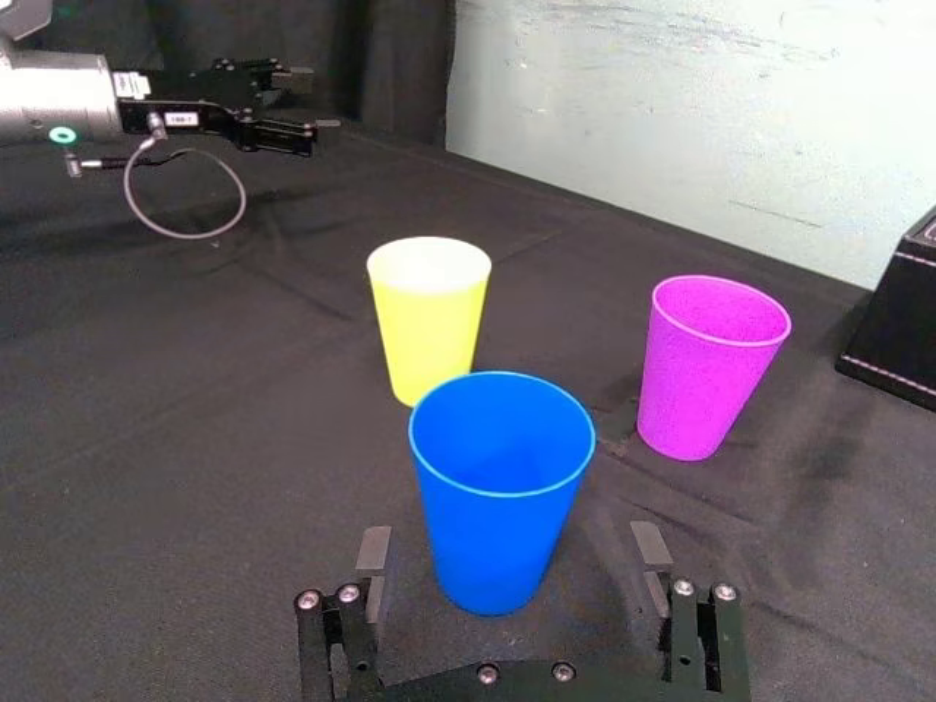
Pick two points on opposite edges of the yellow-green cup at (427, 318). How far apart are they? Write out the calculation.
Actual size ≈ 5.5 cm
Edge pixels: (379, 328), (483, 307)
Size in the image = √((483 − 379)² + (328 − 307)²) = 106 px
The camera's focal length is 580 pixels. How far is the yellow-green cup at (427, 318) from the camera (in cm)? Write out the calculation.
Distance from the camera = focal length × actual size ÷ size in the image = 580 × 5.5 ÷ 106 = 30.1 cm
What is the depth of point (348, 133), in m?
0.80
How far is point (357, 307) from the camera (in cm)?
41.7
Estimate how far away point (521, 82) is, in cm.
94.7
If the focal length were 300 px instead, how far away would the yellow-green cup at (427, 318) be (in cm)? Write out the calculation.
Distance from the camera = focal length × actual size ÷ size in the image = 300 × 5.5 ÷ 106 = 15.6 cm
